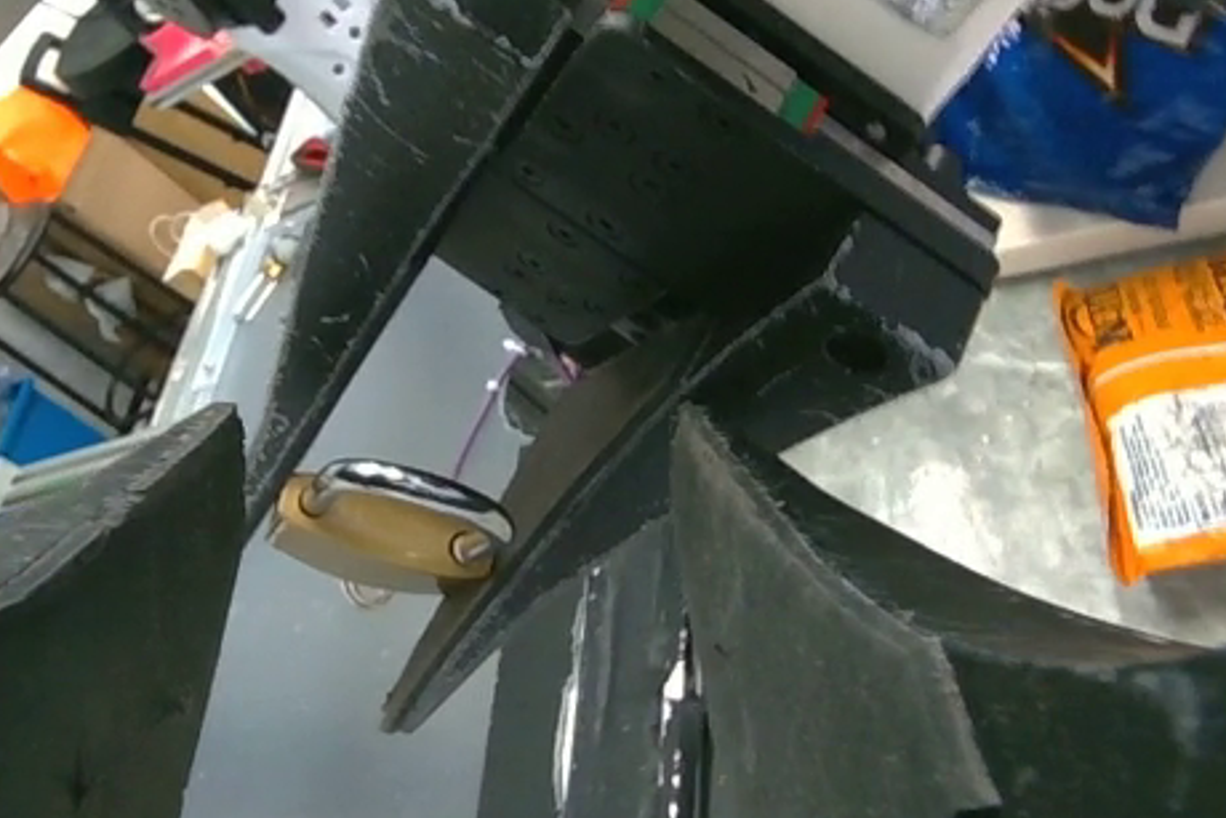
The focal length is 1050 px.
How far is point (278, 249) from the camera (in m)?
1.04
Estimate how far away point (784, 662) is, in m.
0.09
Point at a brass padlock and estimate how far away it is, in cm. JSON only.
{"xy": [390, 526], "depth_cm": 17.4}
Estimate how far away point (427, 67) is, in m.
0.13
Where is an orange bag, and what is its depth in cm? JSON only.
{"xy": [1203, 358], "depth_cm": 44.3}
